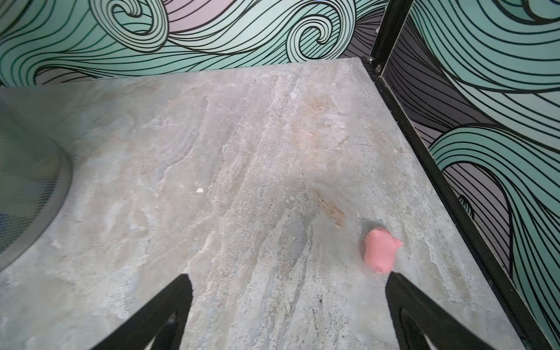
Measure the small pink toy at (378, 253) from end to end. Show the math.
Real size ~ 4.2 cm
Edge pixels: (372, 270), (388, 231)
Apparent size = sqrt((388 - 372)**2 + (270 - 231)**2) = 42 px
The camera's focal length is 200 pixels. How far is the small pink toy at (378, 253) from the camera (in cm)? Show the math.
Distance = focal length * real size / apparent size = 200 * 4.2 / 42 = 20.0 cm
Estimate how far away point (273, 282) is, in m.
0.209
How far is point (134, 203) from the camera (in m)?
0.250
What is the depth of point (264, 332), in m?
0.188
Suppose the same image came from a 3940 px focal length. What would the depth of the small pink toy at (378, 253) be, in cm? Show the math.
Distance = focal length * real size / apparent size = 3940 * 4.2 / 42 = 394.0 cm
